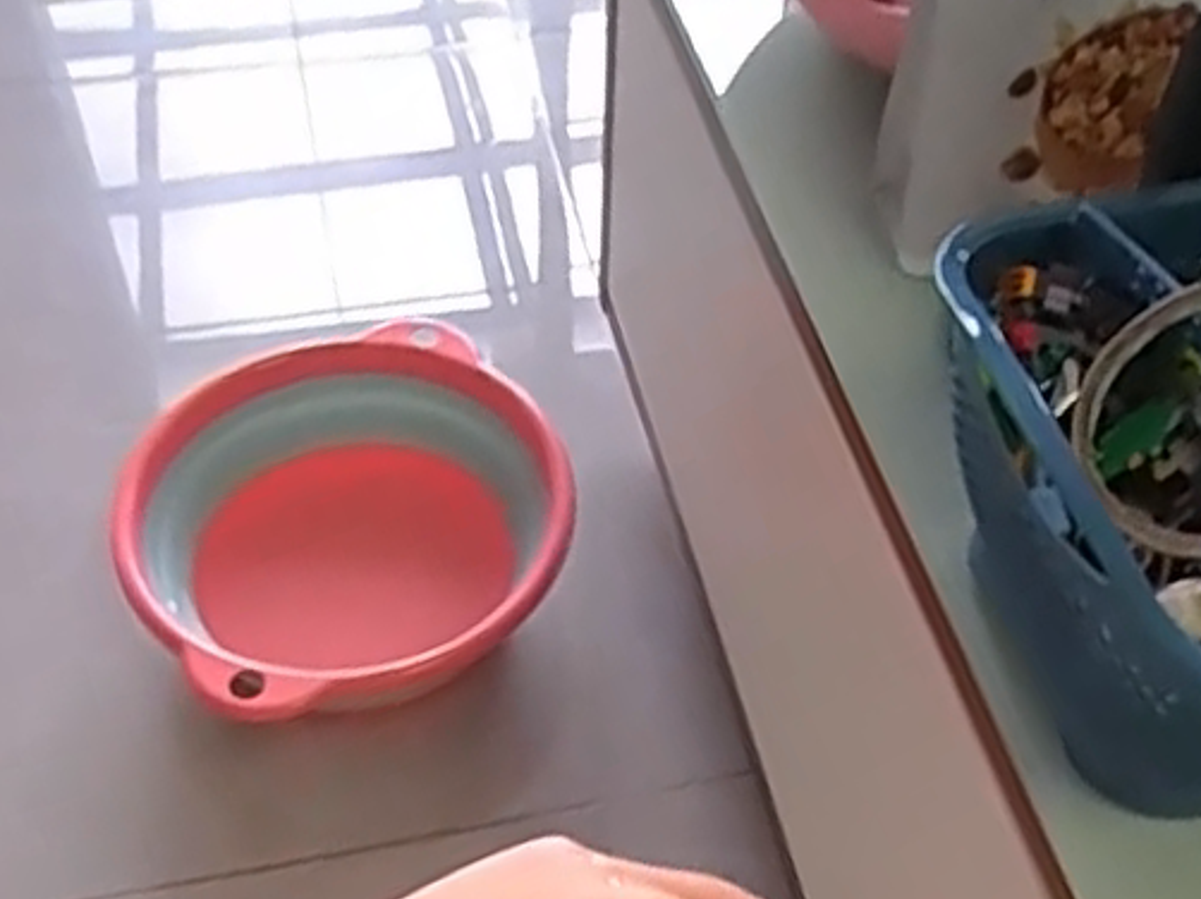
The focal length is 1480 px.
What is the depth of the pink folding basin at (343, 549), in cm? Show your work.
Endpoints: (110, 517), (577, 517)
Physical span ≈ 28.9 cm
Span in the image = 577 - 110 = 467 px
Depth = focal length · physical span / span in the image = 1480 · 28.9 / 467 = 91.6 cm
